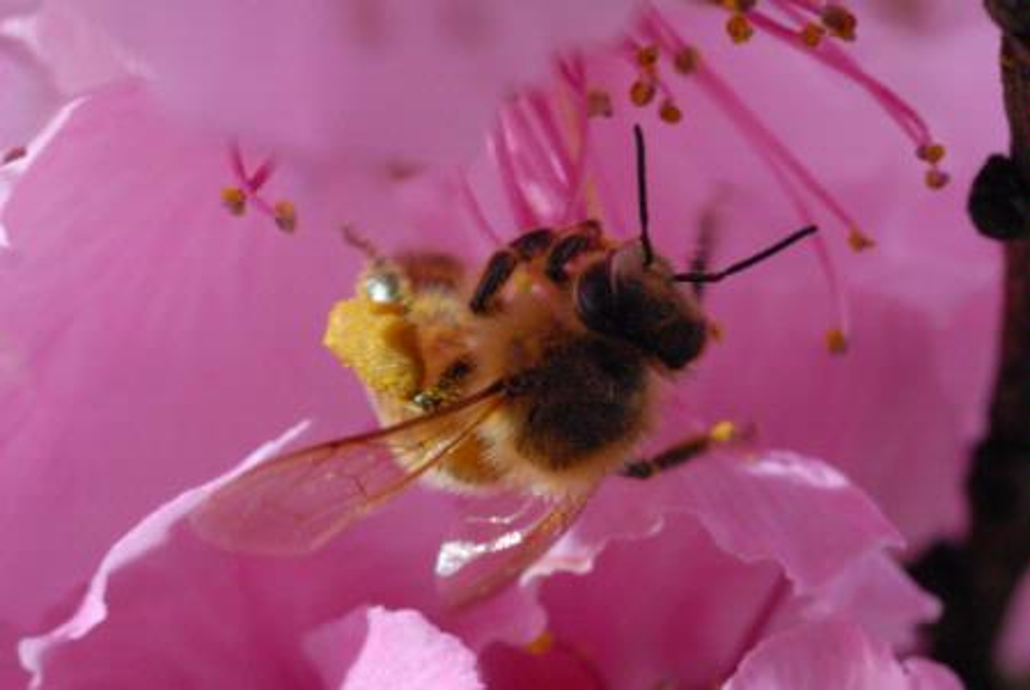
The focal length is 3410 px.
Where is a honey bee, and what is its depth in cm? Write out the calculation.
Pixel: (492, 393)
Edge pixels: (221, 544), (813, 228)
Size in the image = √((813 - 221)² + (544 - 228)²) = 671 px
Actual size ≈ 1.8 cm
Distance from the camera = focal length × actual size / size in the image = 3410 × 1.8 / 671 = 9.1 cm
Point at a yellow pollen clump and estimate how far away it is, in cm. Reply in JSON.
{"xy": [375, 347], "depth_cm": 9.2}
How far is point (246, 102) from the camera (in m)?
0.073
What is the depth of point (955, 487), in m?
0.109
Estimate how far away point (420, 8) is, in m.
0.072
